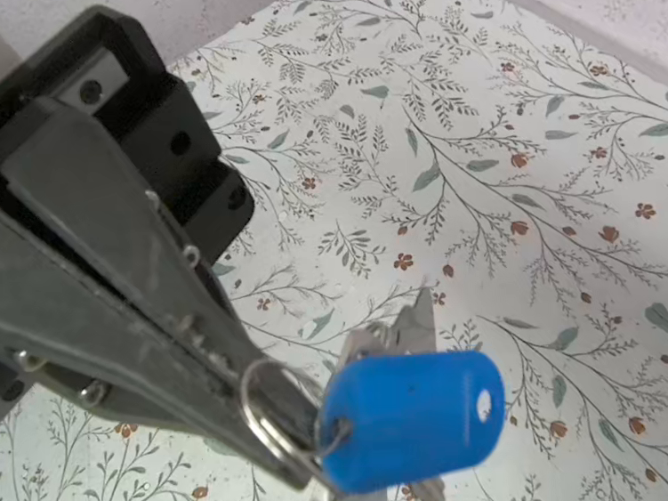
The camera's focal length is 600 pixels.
> Given the spot at pixel [581, 417] and the spot at pixel [133, 188], return the one closer to the camera.
1. the spot at pixel [581, 417]
2. the spot at pixel [133, 188]
2.
> Find the distance between the spot at pixel [231, 12] and the camera.
1. 118.0 cm
2. 80.6 cm
2.
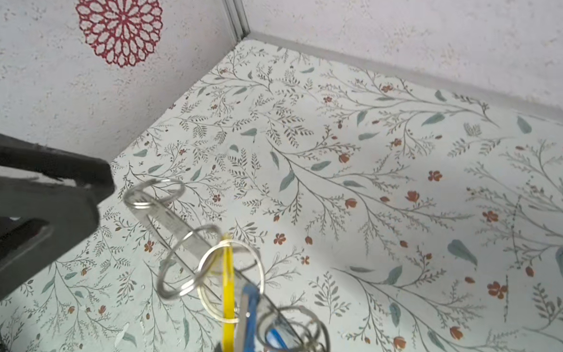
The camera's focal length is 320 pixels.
> Given the spot at pixel [259, 117] and the spot at pixel [516, 262], return the one closer to the camera.
1. the spot at pixel [259, 117]
2. the spot at pixel [516, 262]
2.
> Find the distance between the spot at pixel [546, 96] and the camera.
1. 95.4 cm
2. 48.8 cm
3. 24.9 cm
4. 186.6 cm
2.
